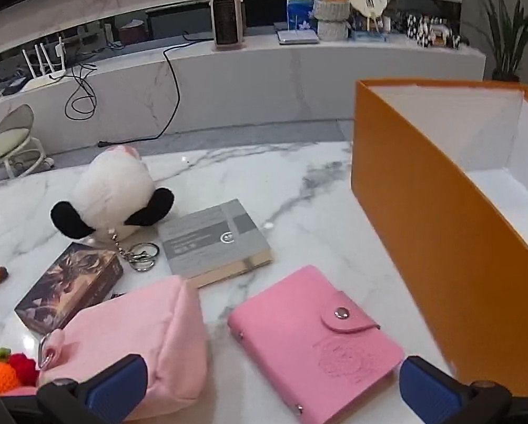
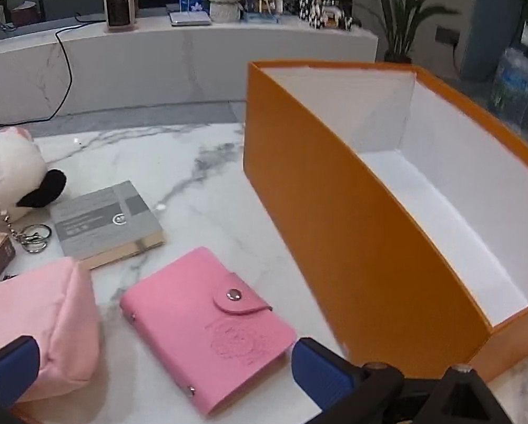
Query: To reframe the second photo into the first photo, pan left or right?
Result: left
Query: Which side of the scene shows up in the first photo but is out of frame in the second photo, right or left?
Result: left
